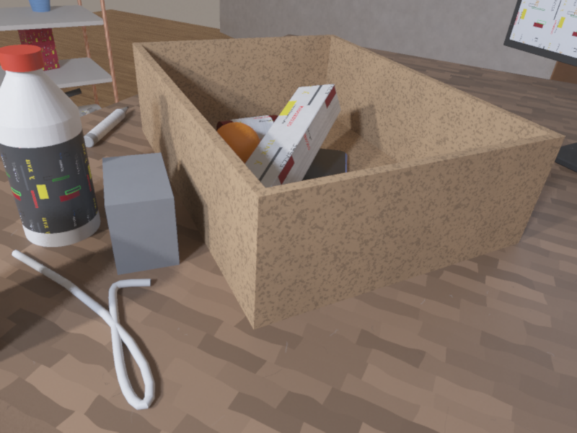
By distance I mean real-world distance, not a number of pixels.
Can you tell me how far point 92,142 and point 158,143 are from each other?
9.7 centimetres

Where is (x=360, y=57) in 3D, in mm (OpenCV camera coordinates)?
(101, -223, 634)

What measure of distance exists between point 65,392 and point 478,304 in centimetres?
32.6

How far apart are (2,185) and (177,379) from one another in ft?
1.109

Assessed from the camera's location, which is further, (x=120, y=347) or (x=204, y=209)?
(x=204, y=209)

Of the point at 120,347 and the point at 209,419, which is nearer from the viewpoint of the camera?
the point at 209,419

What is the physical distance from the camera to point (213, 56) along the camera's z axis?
0.621 meters

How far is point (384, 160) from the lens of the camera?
1.993ft

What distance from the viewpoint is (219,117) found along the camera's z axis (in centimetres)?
67.4

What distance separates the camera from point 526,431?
0.293 m

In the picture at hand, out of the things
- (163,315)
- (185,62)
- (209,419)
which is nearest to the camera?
(209,419)

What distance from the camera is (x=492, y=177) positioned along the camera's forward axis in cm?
38.8

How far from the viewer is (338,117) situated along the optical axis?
0.714 metres

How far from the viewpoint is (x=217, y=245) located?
397 millimetres

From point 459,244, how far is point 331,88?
239mm

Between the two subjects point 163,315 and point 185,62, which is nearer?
point 163,315

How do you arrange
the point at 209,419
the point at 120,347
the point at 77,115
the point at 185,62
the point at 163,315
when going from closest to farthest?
the point at 209,419 → the point at 120,347 → the point at 163,315 → the point at 77,115 → the point at 185,62

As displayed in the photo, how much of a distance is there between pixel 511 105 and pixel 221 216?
70.8 cm

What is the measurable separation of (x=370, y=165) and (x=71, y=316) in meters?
0.394

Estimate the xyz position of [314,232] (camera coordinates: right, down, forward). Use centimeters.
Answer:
(1.9, 1.2, 32.4)

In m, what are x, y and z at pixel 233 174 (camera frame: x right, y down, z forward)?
(-0.039, -0.030, 0.319)

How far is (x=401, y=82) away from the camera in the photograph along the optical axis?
57.0 cm

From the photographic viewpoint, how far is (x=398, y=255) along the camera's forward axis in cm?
38.6
